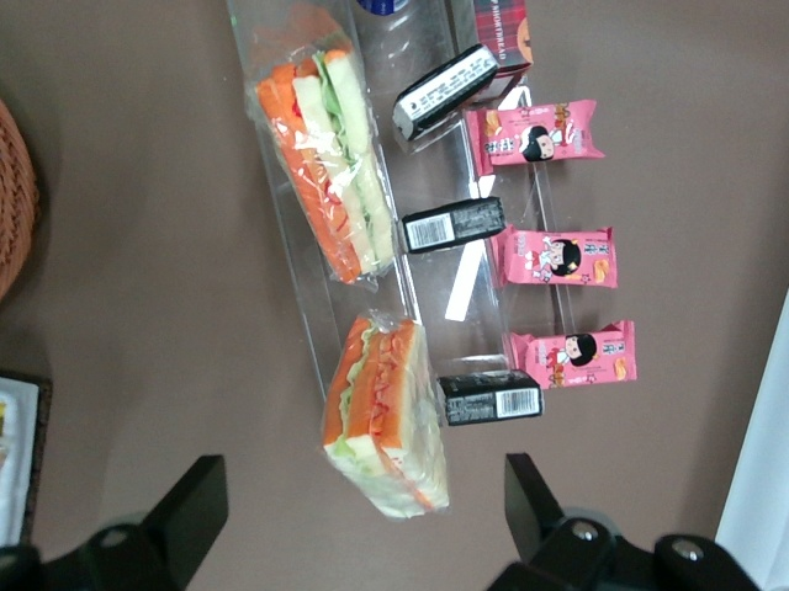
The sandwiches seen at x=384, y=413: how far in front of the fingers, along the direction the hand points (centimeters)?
Around 9.1 centimeters to go.

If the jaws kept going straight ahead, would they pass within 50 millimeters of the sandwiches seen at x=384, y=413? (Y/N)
Y.

